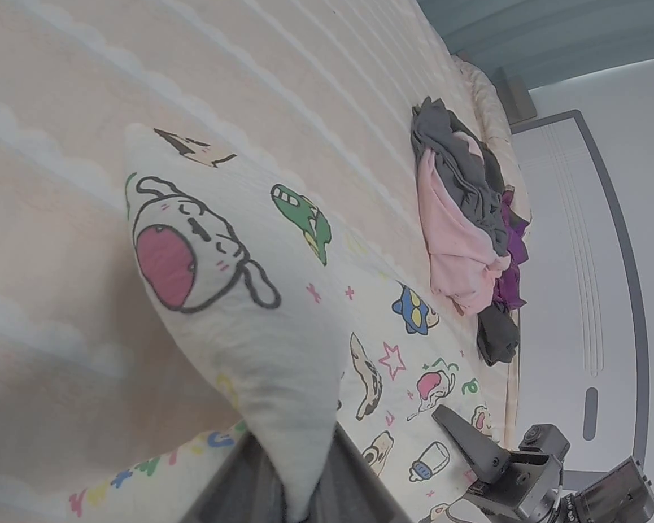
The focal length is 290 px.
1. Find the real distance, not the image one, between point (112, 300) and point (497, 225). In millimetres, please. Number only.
547
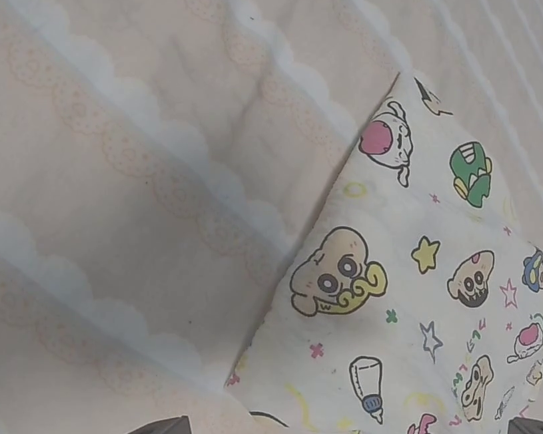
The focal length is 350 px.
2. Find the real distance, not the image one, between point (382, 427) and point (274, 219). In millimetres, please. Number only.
123
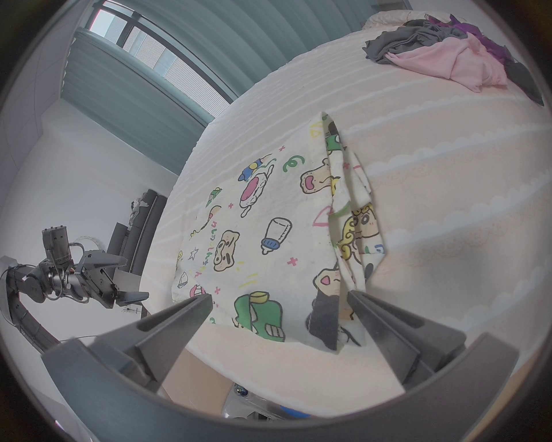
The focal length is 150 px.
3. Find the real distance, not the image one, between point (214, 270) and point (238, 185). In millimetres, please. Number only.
116
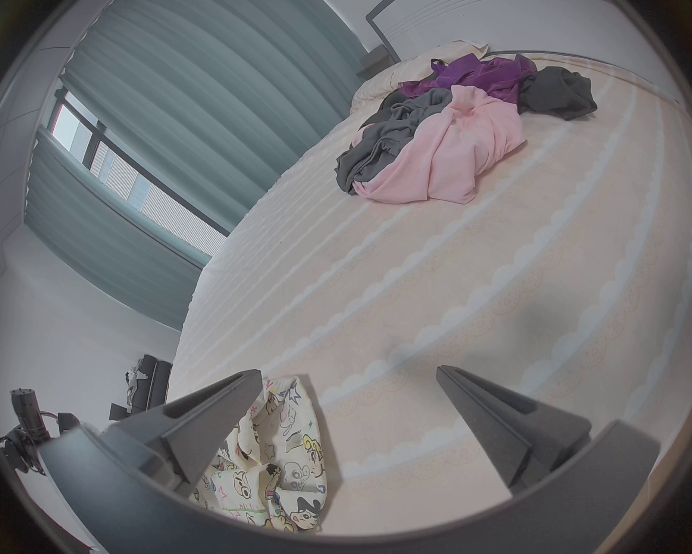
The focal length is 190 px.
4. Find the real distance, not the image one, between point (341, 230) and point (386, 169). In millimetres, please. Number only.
124
